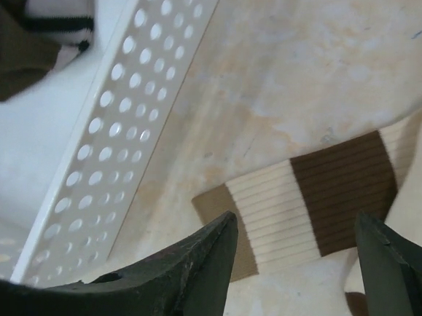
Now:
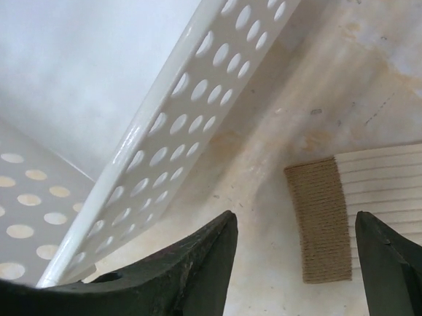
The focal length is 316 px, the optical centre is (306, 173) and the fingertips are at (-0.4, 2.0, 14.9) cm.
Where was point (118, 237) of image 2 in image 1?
[67, 268]
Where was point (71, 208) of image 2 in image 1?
[16, 251]
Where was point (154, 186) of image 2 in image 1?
[92, 226]
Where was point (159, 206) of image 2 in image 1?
[102, 245]
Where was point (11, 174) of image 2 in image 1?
out of view
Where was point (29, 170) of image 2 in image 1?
out of view
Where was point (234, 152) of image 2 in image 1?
[156, 196]
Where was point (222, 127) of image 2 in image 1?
[144, 178]
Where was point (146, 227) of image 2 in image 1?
[95, 264]
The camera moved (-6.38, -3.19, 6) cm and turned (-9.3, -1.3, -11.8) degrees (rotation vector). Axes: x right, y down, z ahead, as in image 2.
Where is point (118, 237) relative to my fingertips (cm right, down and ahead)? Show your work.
In image 1: (67, 268)
Lens distortion: small
Corrected for the turn = (67, 268) rotated by (9.3, 1.3, 11.8) degrees = (75, 166)
Parallax in y = 166 − 237 = -71 px
Pixels from centre = 166 − 173 = -7 px
Depth = (focal length × move down − pixels from centre × move ahead) ÷ parallax = (316 × (-3.19) − (-7) × 6) ÷ (-71) = (-1008.04 − (-42)) ÷ (-71) = -966.04 ÷ (-71) = 13.6 cm
Right of the camera = (x − centre x) × depth ÷ focal length = (118 − 306) × 13.6 ÷ 316 = -8.1 cm
Down from the camera = (y − centre y) × depth ÷ focal length = (237 − 173) × 13.6 ÷ 316 = 2.8 cm
Offset = (right, down, depth) − fingertips = (-8.1, 2.8, 13.6) − (-0.4, 2.0, 14.9) = (-7.7, 0.8, -1.3) cm
Between the fingers? no
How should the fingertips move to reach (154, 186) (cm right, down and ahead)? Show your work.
In image 1: (92, 226)
Lens distortion: small
Corrected for the turn = (92, 226) rotated by (9.3, 1.3, 11.8) degrees = (102, 131)
Parallax in y = 131 − 186 = -55 px
Pixels from centre = 131 − 173 = -42 px
Depth = (focal length × move down − pixels from centre × move ahead) ÷ parallax = (316 × (-3.19) − (-42) × 6) ÷ (-55) = (-1008.04 − (-252)) ÷ (-55) = -756.04 ÷ (-55) = 13.7 cm
Right of the camera = (x − centre x) × depth ÷ focal length = (154 − 306) × 13.7 ÷ 316 = -6.6 cm
Down from the camera = (y − centre y) × depth ÷ focal length = (186 − 173) × 13.7 ÷ 316 = 0.6 cm
Offset = (right, down, depth) − fingertips = (-6.6, 0.6, 13.7) − (-0.4, 2.0, 14.9) = (-6.2, -1.4, -1.2) cm
Between the fingers? no
